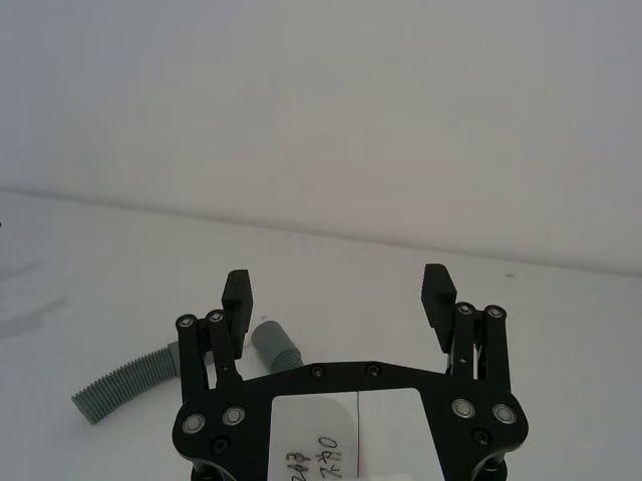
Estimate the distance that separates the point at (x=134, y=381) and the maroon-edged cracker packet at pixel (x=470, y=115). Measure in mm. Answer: Not found
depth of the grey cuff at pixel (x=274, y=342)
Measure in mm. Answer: 302
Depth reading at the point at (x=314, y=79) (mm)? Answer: 392
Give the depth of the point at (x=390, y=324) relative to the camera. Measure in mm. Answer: 358
